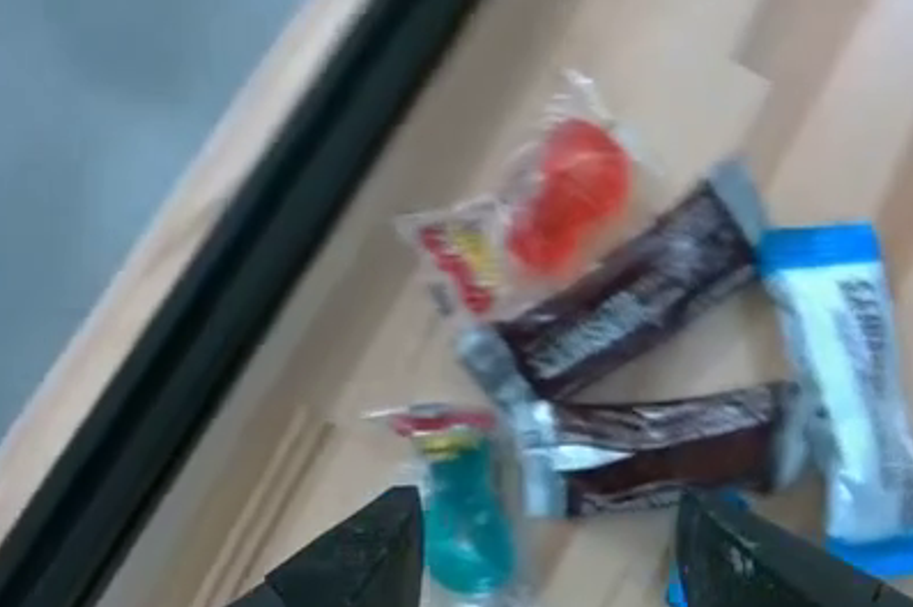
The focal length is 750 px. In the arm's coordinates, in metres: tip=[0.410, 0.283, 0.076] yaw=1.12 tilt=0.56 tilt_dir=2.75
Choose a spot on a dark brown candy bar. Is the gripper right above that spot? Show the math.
Dark brown candy bar: pixel (539, 355)
Going straight down, the gripper lands at: (544, 540)
Offset right in the picture ≈ -0.001 m
Offset up in the picture ≈ 0.045 m
Picture right, in the arm's axes = (cos(yaw), sin(yaw)) = (cos(1.12), sin(1.12)) = (0.436, 0.900)
Picture up, in the arm's axes = (-sin(yaw), cos(yaw)) = (-0.900, 0.436)
Move = offset right * picture right + offset up * picture up = -0.001 * (0.436, 0.900) + 0.045 * (-0.900, 0.436) = (-0.041, 0.019) m
New position = tip + move = (0.410, 0.283) + (-0.041, 0.019) = (0.369, 0.302) m
Length of the move = sqrt((-0.041)^2 + 0.019^2) = 0.045 m
Lined up (within 0.02 m)? 0.045 >= 0.02, so no
